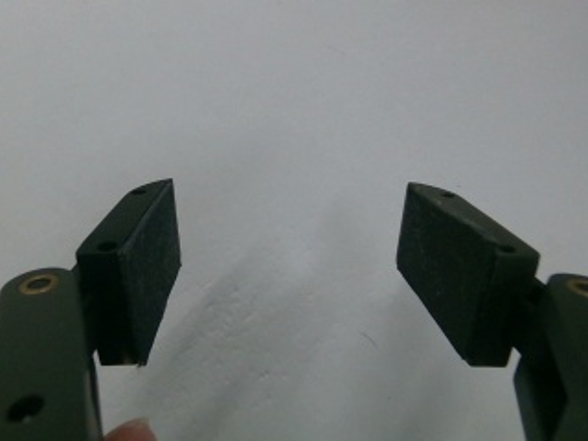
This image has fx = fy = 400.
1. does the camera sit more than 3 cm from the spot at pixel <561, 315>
yes
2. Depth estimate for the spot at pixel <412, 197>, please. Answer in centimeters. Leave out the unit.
10.0
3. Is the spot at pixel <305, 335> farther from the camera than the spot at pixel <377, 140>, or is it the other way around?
spot at pixel <377, 140>
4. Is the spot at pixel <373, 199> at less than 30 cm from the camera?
yes
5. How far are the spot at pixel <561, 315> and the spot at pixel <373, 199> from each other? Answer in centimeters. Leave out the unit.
8.7
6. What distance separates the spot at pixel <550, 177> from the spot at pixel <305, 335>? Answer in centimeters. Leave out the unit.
11.1
